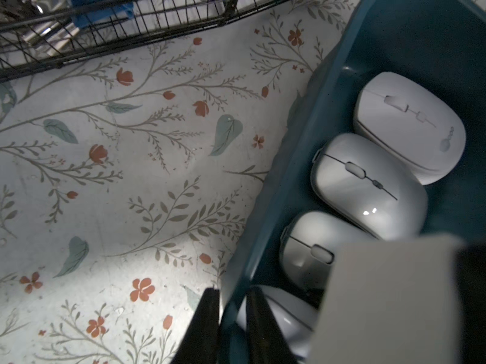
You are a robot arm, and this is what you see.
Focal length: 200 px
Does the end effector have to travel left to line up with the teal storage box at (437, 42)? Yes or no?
no
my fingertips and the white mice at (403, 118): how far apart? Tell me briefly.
I estimate 16.3 cm.
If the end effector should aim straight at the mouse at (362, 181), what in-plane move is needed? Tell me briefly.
Go 8.7 cm to the right and 2.8 cm up.
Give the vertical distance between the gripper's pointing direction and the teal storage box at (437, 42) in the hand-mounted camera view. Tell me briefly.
Shift 10.4 cm up to line up.
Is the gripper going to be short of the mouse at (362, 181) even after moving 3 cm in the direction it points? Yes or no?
yes
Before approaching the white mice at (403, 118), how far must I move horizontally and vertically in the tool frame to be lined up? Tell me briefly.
Go 12.4 cm to the right and 6.0 cm up.
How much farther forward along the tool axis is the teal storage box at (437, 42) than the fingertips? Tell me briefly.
9.7 cm in the pointing direction.
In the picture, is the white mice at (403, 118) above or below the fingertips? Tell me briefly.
In the picture, the white mice at (403, 118) is above the fingertips.
